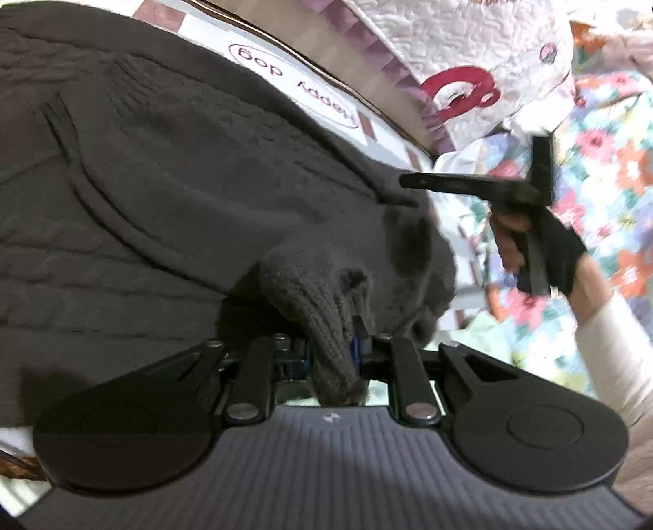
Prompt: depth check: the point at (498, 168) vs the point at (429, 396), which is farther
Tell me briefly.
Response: The point at (498, 168), I'd say.

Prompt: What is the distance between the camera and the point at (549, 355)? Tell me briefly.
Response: 67.7 cm or so.

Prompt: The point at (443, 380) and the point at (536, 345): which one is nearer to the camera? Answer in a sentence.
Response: I'd say the point at (443, 380).

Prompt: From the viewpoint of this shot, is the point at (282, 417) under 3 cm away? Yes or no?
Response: No.

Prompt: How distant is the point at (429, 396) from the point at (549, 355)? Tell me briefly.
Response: Just about 88.8 cm.

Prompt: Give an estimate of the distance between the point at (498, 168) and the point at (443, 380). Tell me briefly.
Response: roughly 90.8 cm

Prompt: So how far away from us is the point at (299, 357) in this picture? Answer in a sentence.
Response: The point at (299, 357) sits about 10.3 cm away.

